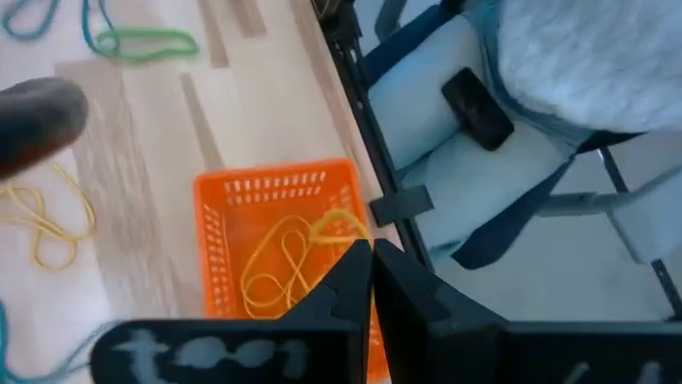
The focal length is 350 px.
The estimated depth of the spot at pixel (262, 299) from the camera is 269 mm.
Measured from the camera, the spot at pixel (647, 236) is 505 mm away.
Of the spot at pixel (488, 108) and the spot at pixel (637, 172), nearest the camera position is the spot at pixel (488, 108).
